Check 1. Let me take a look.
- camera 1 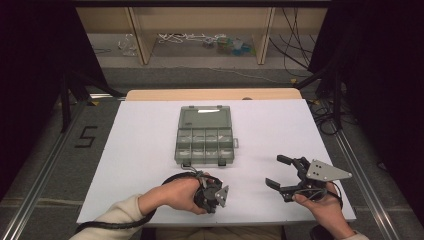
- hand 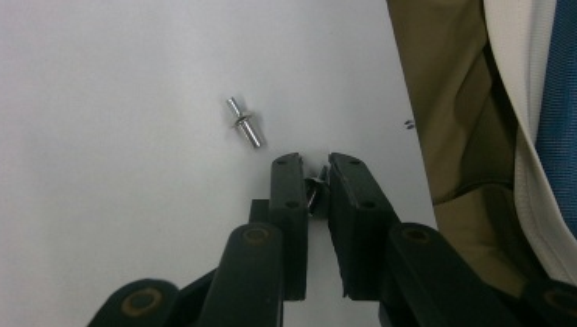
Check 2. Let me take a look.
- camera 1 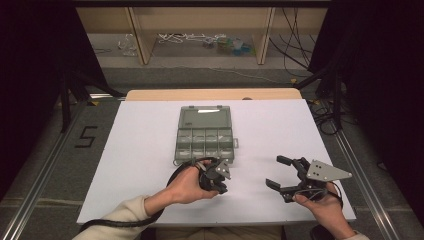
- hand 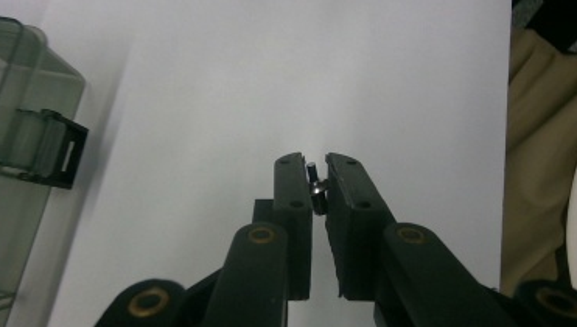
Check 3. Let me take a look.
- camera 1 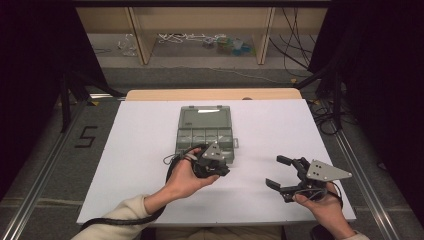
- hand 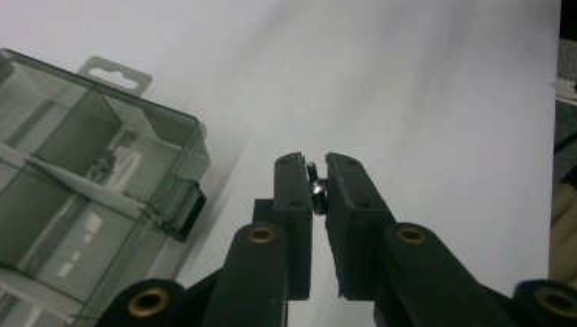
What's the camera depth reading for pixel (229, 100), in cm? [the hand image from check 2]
Roughly 15.4 cm.

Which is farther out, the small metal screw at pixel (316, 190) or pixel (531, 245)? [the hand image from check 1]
My answer is pixel (531, 245).

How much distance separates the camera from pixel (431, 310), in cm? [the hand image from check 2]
Somewhere near 5.1 cm.

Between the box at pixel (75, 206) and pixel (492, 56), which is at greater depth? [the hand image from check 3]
Pixel (492, 56) is further.

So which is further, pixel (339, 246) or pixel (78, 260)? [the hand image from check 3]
pixel (78, 260)

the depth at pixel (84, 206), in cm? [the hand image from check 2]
Roughly 14.3 cm.

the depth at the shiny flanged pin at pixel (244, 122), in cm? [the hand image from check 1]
Estimated at 10.8 cm.

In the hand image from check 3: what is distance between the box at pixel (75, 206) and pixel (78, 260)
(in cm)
Roughly 3.1 cm.

